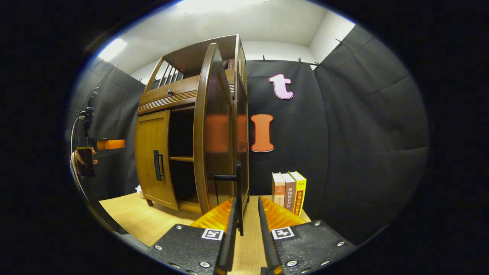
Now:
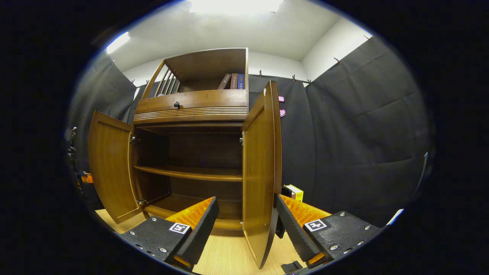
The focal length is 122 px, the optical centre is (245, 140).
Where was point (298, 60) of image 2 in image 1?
[306, 46]
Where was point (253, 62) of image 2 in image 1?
[256, 49]
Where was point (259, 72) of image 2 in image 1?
[263, 57]
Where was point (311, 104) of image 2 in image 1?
[321, 86]
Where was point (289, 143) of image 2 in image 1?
[299, 126]
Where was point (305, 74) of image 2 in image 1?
[313, 57]
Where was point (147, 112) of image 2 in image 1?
[148, 102]
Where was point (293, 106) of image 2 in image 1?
[301, 88]
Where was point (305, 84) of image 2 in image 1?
[313, 67]
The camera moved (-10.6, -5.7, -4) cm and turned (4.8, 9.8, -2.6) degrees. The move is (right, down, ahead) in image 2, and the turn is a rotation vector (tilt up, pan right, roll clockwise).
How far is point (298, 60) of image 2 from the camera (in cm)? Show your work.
Match in image 1: (306, 46)
Lens distortion: too large to triangulate
Depth ≈ 197.7 cm
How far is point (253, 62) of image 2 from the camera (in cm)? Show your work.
Match in image 1: (256, 49)
Lens distortion: too large to triangulate
Depth ≈ 184.4 cm
